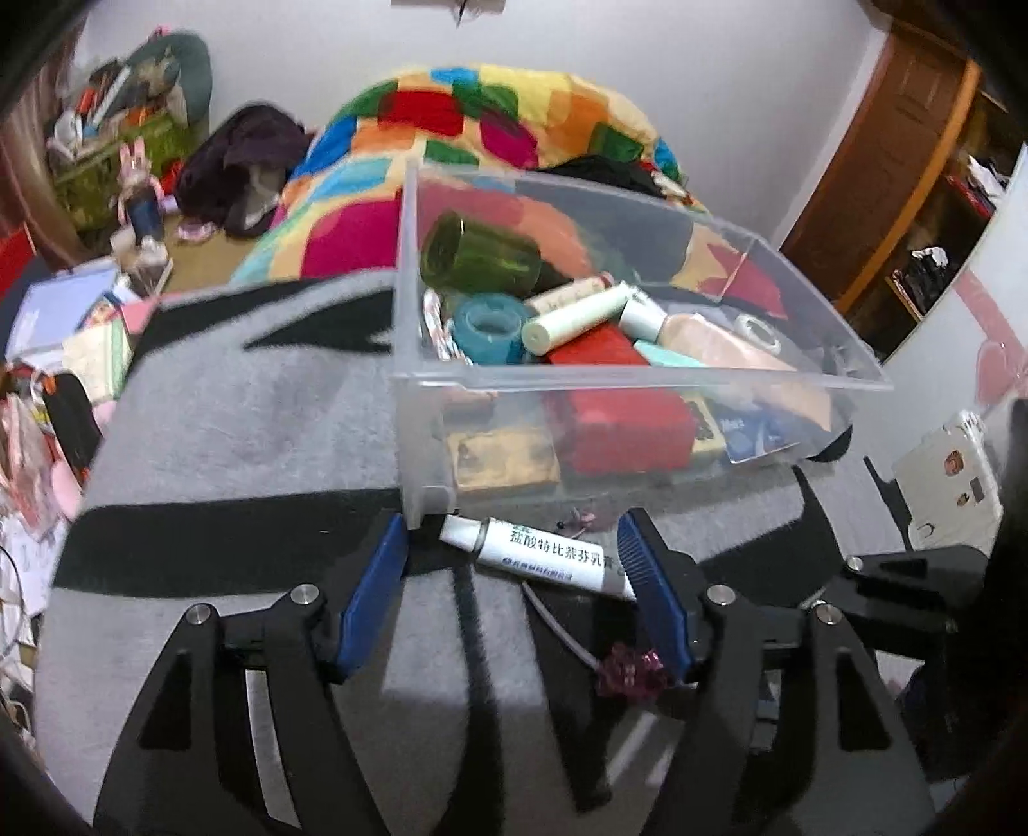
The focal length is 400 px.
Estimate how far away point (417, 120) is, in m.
0.54
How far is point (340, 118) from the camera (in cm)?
51.7
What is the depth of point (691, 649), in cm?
6.1
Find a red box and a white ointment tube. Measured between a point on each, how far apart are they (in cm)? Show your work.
Red box: at (617, 425), depth ~ 10.9 cm
White ointment tube: at (547, 555), depth ~ 12.4 cm
Difference across the image ~ 4.7 cm
Depth difference = 12.4 - 10.9 = 1.5 cm
Total distance = sqrt(difference across the image**2 + depth difference**2) = sqrt(4.7**2 + 1.5**2) = 4.9 cm
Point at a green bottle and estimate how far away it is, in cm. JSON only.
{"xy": [482, 258], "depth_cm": 17.9}
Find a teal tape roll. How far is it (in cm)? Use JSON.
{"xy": [489, 325], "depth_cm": 18.6}
